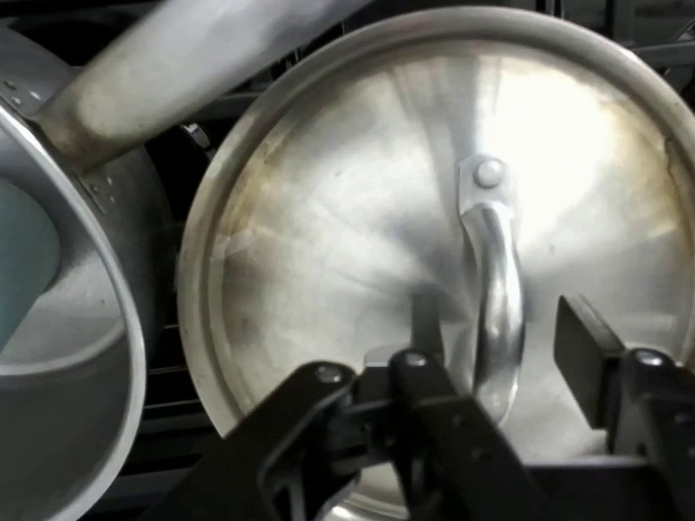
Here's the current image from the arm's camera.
distant one of the silver pot lid at (330, 214), the arched metal handle at (503, 292):
the silver pot lid
the spot at (79, 187) camera distance:
15.3 cm
estimated depth of the spot at (421, 18):
17.0 cm
distance between the spot at (79, 187) and the arched metal handle at (503, 292):
11.3 cm
front-most of the spot at (182, 101), the spot at (308, 369):
the spot at (308, 369)
the spot at (459, 431) z distance from camera:
9.3 cm
the spot at (622, 485) z distance from camera:
8.7 cm
